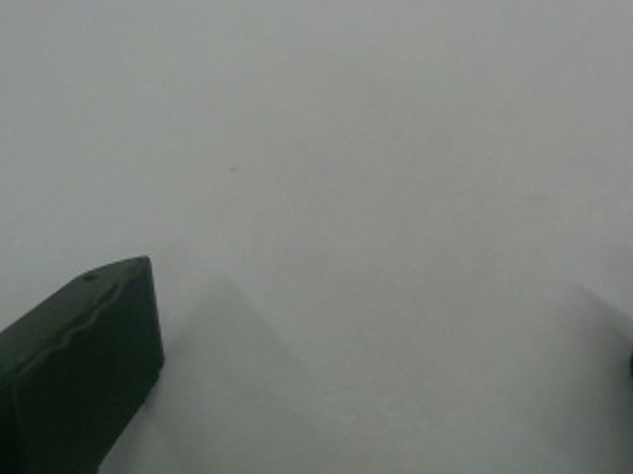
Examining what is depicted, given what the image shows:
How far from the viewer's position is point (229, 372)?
9.7 centimetres

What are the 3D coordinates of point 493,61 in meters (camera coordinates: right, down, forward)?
(0.047, -0.047, 0.127)

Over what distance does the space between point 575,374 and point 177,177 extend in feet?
0.316

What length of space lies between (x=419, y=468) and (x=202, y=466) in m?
0.039

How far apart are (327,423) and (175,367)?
0.105 ft

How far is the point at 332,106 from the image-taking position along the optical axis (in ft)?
0.407

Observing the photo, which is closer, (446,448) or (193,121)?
(446,448)

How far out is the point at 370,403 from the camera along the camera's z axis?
91 mm

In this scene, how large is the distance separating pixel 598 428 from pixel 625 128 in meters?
0.071

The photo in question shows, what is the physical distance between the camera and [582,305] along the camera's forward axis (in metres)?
0.097

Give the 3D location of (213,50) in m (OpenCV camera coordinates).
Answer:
(-0.027, -0.050, 0.133)

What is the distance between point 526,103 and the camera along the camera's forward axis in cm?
12.0

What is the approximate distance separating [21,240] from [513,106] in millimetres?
121

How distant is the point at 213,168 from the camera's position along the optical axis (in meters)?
0.118

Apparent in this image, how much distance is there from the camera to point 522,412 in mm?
88

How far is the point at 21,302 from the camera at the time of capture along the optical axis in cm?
10.8

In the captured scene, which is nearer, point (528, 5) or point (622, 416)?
point (622, 416)

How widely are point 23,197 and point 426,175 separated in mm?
92

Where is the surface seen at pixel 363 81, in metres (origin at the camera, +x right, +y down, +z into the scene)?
(0.013, -0.041, 0.127)

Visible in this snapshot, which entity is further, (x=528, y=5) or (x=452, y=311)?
(x=528, y=5)

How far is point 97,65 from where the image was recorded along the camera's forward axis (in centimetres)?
13.6
